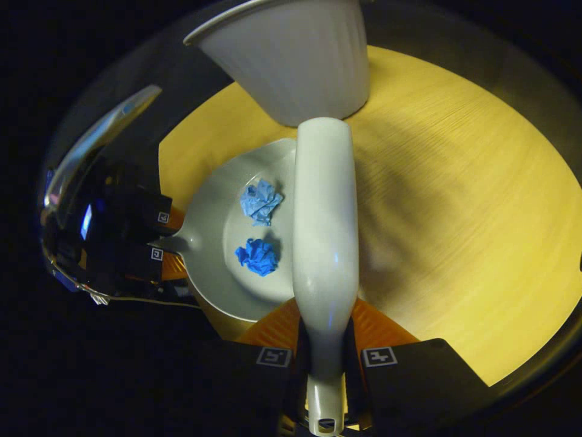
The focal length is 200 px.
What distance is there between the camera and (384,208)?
0.171m

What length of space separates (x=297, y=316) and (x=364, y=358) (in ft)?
0.179

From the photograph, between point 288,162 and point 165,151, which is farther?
point 165,151

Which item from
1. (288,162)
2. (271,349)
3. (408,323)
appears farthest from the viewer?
(288,162)

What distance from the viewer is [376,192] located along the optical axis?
17.7 cm

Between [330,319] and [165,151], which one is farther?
[165,151]

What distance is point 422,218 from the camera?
151mm

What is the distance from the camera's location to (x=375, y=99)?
7.95 inches

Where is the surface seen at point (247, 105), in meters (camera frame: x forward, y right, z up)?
(0.300, -0.092, 0.239)

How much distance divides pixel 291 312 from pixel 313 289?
0.037 m

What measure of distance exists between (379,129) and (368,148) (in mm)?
36

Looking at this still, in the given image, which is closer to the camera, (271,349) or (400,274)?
(271,349)

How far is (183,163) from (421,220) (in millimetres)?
409

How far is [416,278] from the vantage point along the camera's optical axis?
145 millimetres

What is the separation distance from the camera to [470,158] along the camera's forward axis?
0.132 meters

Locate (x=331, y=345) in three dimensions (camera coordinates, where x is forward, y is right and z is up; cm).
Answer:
(8.3, 1.9, -7.8)

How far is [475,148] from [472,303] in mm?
198

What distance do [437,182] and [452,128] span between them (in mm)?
96

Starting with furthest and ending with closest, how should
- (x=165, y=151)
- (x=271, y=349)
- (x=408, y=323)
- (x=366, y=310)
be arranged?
(x=165, y=151) → (x=408, y=323) → (x=366, y=310) → (x=271, y=349)

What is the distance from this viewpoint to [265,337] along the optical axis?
0.276 ft

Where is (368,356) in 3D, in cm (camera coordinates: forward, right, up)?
(5.6, 2.9, -6.6)

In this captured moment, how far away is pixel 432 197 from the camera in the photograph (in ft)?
0.488

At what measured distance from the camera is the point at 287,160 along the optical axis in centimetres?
22.8
